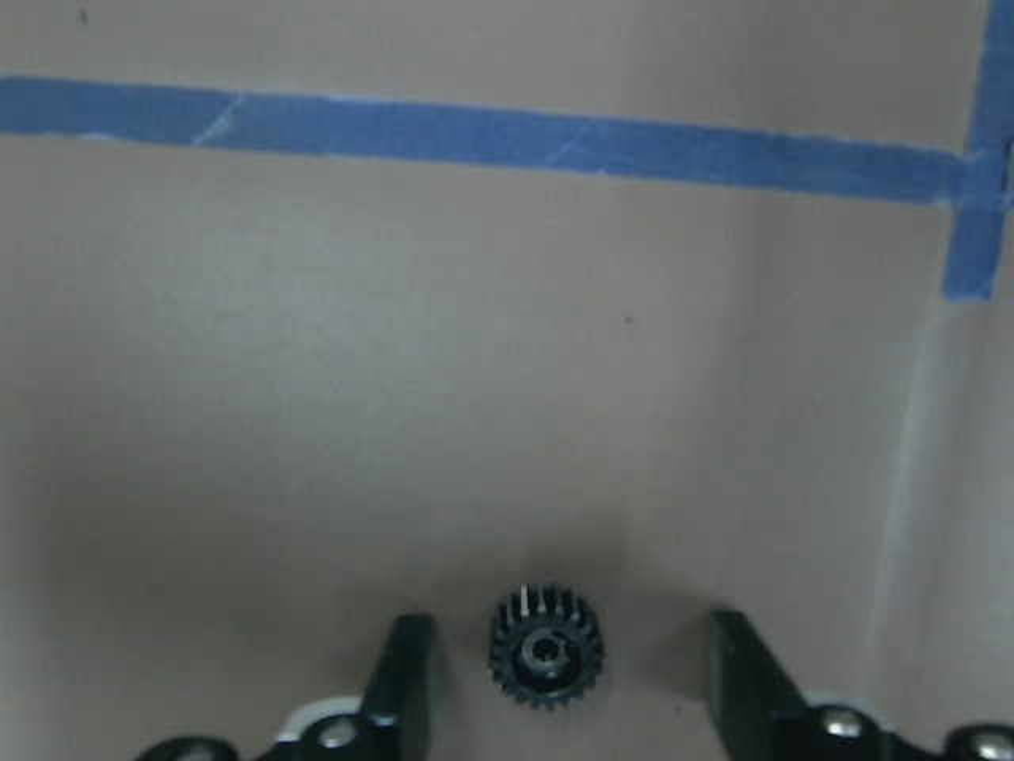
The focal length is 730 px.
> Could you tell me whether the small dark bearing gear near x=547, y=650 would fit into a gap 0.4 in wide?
no
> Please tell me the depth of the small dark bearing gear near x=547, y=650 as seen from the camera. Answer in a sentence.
The estimated depth of the small dark bearing gear near x=547, y=650 from the camera is 5.7 in.
